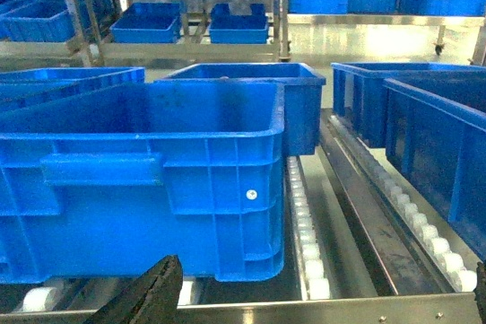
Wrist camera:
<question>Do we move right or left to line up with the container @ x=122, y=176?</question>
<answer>left</answer>
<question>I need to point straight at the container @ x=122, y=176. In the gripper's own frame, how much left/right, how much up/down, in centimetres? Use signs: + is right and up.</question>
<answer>[-16.1, -8.0]</answer>
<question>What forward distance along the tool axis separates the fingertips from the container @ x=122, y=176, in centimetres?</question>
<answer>20.2</answer>
